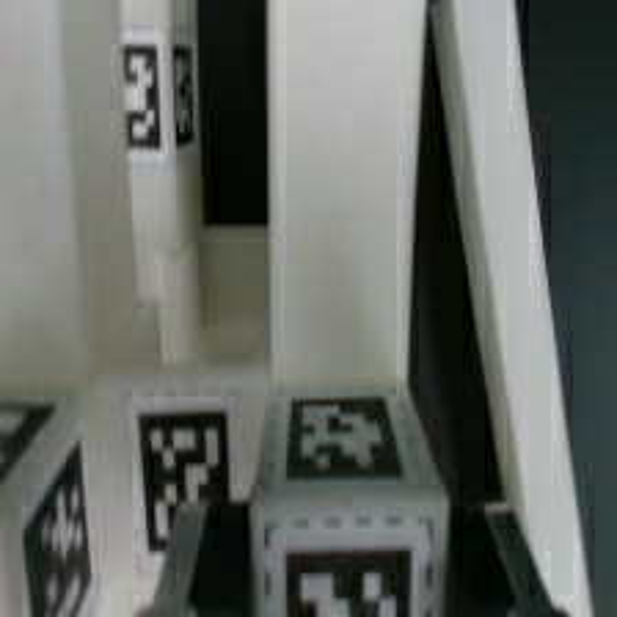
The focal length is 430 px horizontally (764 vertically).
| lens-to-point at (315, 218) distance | 3.5 inches |
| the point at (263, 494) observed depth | 2.5 inches |
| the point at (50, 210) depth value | 3.5 inches |
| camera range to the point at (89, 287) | 3.8 inches |
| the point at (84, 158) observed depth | 3.6 inches |
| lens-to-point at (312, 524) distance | 2.5 inches |
